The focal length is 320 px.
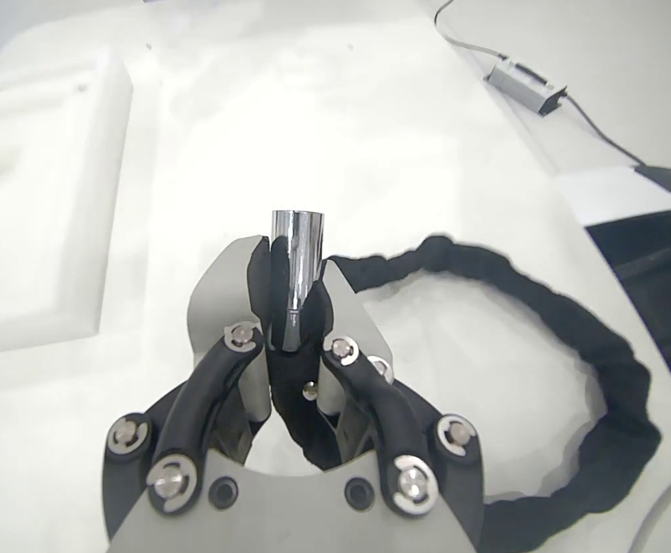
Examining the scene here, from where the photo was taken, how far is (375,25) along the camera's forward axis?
391mm

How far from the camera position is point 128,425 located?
6.8 cm

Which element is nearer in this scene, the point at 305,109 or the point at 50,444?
the point at 50,444

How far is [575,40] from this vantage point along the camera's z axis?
152.0 centimetres

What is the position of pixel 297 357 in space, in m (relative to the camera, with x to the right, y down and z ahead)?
(-0.014, 0.029, 0.113)

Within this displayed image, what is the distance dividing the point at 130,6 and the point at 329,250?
20.72 inches

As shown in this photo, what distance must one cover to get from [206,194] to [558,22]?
7.167 feet

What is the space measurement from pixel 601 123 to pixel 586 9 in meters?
0.993

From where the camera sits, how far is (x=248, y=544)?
51 millimetres

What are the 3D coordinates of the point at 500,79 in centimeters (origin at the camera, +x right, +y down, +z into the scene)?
(66.7, -79.3, 130.5)

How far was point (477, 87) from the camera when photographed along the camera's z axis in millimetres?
336

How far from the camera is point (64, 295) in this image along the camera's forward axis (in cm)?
17.6

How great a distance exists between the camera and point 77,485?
0.521 ft

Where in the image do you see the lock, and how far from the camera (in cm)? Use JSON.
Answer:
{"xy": [296, 259], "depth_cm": 12.0}

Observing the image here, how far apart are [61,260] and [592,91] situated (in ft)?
6.108

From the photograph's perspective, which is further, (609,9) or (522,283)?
(609,9)

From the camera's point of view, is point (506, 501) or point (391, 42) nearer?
point (506, 501)

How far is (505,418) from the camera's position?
0.192 metres
